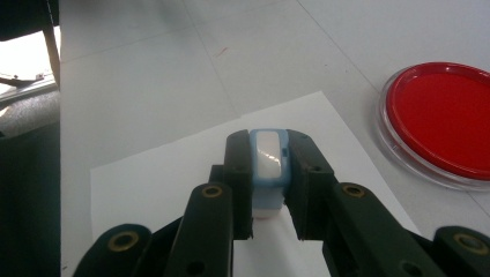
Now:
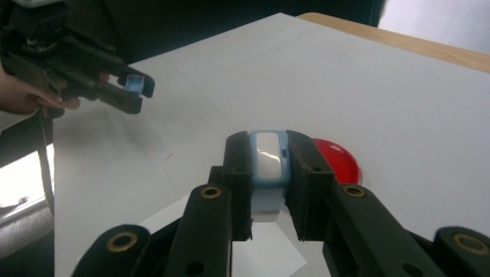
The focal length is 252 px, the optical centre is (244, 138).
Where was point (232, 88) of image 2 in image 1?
out of view
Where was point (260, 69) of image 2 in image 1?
out of view
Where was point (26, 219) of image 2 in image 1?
[43, 97]
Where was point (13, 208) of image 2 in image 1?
[30, 83]
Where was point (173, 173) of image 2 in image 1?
[227, 75]
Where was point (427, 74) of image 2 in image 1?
out of view
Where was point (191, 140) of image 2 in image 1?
[253, 32]
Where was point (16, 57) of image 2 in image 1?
out of view
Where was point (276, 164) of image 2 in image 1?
moved
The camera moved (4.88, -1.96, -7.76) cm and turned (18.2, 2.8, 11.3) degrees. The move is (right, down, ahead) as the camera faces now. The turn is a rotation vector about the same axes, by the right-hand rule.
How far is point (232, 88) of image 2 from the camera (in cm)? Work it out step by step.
Same point in image 1: out of view, so can't triangulate
Estimated depth ≈ 36.4 cm
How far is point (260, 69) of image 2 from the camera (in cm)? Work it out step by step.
Same point in image 1: out of view, so can't triangulate
Estimated depth ≈ 39.3 cm
